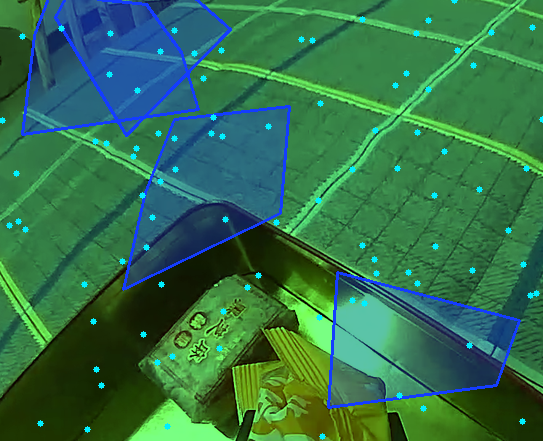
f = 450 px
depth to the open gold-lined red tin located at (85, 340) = 5.7 inches
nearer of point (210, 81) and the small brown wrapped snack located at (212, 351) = the small brown wrapped snack located at (212, 351)
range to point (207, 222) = 6.3 inches
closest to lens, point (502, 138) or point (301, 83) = point (502, 138)
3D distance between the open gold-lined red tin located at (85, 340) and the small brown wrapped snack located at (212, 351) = 1.8 inches
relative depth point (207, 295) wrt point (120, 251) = -2.7 inches
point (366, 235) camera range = 7.8 inches
